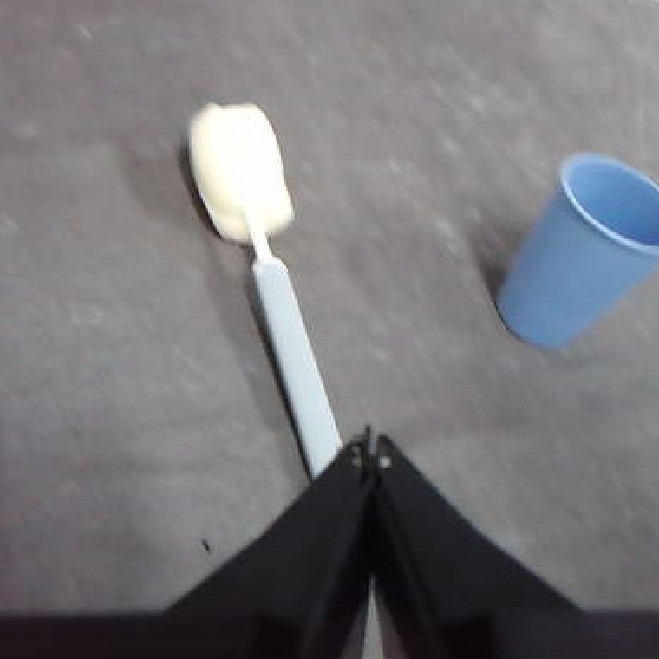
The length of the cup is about 12.1 centimeters.
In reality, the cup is 6.9 centimeters wide.
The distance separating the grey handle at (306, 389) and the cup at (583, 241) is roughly 17.6 centimeters.
